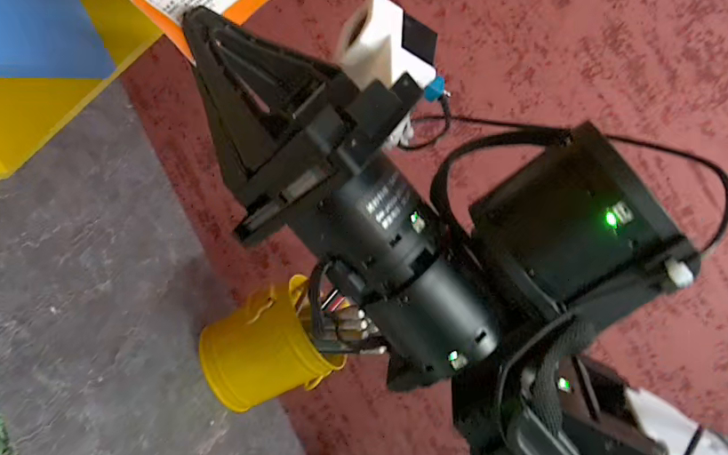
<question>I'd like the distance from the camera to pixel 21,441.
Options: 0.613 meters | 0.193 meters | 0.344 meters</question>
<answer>0.344 meters</answer>
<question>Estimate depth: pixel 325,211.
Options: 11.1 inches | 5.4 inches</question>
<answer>11.1 inches</answer>
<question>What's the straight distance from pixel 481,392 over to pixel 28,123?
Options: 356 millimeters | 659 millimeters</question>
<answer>356 millimeters</answer>
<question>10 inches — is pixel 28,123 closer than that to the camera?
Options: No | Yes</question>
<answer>No</answer>
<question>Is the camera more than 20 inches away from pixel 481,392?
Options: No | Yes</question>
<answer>No</answer>
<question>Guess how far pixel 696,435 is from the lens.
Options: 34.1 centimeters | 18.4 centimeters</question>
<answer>34.1 centimeters</answer>
